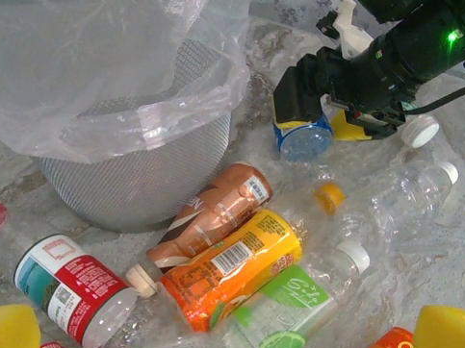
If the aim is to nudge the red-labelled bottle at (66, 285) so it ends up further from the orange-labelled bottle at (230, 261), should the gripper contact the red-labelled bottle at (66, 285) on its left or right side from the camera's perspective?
Right
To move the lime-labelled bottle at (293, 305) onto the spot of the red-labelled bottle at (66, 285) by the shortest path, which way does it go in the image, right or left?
Left
